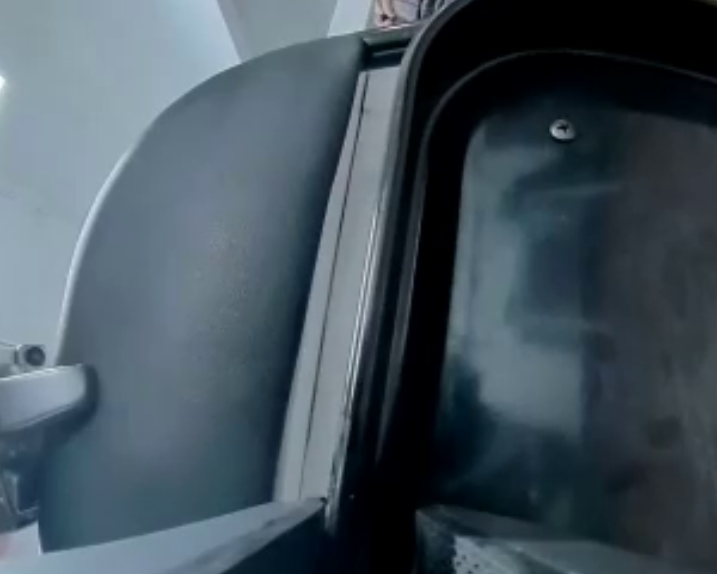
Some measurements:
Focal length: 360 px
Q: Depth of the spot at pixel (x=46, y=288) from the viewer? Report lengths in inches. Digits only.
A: 103.6
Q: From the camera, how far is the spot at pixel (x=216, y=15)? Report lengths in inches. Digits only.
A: 90.3
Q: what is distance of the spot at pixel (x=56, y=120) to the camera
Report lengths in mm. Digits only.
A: 2393
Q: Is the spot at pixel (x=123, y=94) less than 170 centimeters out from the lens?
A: Nope.
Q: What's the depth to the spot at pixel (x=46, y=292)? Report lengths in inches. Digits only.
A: 103.7
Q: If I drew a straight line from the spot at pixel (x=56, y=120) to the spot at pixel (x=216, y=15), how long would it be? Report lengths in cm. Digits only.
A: 154.2
